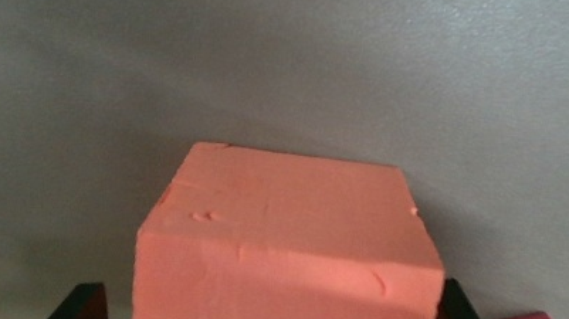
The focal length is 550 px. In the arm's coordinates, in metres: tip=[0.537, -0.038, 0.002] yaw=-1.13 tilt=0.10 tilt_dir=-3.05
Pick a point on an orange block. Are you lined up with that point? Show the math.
Orange block: at (291, 271)
Spot straight below the gripper: (271, 273)
Gap right in the image ≈ 0.010 m
Gap up in the image ≈ 0.037 m
Image right, in the arm's axes = (cos(yaw), sin(yaw)) = (cos(-1.13), sin(-1.13)) = (0.427, -0.904)
Image up, in the arm's axes = (-sin(yaw), cos(yaw)) = (0.904, 0.427)
Move = gap right × image right + gap up × image up = 0.010 × (0.427, -0.904) + 0.037 × (0.904, 0.427) = (0.038, 0.007) m
New position = tip + move = (0.537, -0.038) + (0.038, 0.007) = (0.575, -0.031) m
Length of the move = √(0.038² + 0.007²) = 0.039 m
Lined up (within 0.02 m)? 0.039 ≥ 0.02, so no
